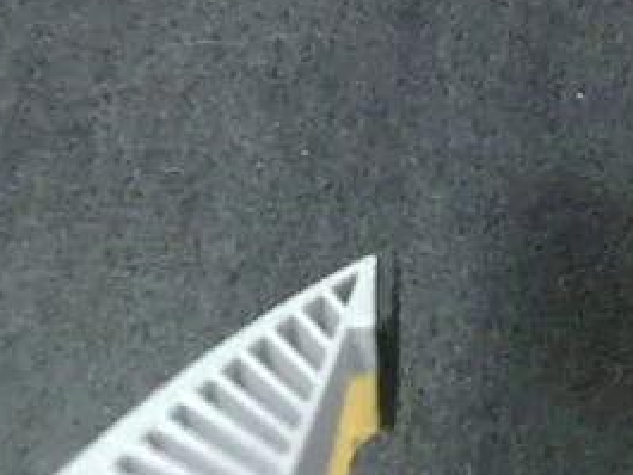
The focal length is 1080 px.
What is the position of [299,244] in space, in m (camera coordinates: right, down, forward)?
(-0.002, 0.001, 0.158)

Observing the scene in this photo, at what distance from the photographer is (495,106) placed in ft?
0.498

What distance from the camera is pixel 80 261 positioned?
6.47 inches

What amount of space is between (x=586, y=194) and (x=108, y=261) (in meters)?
0.070

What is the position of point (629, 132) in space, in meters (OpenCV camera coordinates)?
(0.044, -0.015, 0.149)

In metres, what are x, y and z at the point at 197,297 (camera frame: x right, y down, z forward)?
(-0.017, 0.008, 0.162)

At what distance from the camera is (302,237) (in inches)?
6.23

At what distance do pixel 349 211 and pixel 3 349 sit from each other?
54 mm

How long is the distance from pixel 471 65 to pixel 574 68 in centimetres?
1.5

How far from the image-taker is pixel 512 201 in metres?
0.152

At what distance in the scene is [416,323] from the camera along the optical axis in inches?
6.15

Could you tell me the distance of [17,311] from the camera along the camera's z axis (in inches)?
6.56

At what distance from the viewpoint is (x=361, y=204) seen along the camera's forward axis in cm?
15.6

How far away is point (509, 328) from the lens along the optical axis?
0.154m

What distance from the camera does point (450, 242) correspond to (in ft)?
0.507
